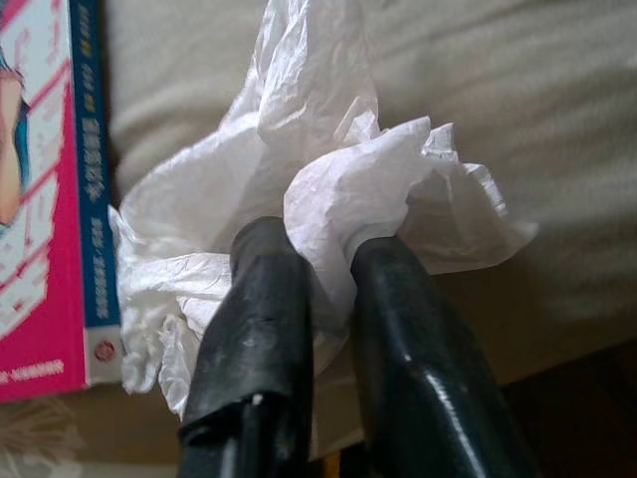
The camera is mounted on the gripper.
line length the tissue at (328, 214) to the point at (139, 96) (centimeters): 10
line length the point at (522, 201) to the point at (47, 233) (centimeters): 15
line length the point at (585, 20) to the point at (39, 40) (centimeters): 19
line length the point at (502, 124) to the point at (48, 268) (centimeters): 15
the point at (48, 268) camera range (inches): 5
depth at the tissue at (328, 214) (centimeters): 8
